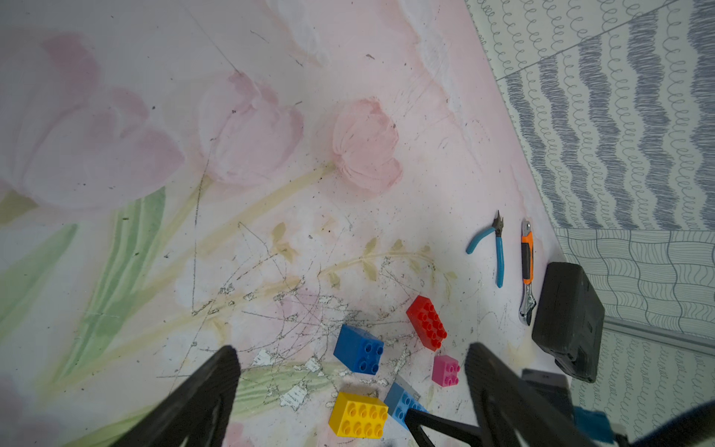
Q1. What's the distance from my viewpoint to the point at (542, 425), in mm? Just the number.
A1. 60

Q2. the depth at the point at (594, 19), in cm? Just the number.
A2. 37.6

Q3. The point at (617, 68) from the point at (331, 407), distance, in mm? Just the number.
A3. 622

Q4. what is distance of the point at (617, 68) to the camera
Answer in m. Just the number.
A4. 0.397

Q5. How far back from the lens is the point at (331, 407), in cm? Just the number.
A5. 27.2

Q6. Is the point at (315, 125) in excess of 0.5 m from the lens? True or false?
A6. false

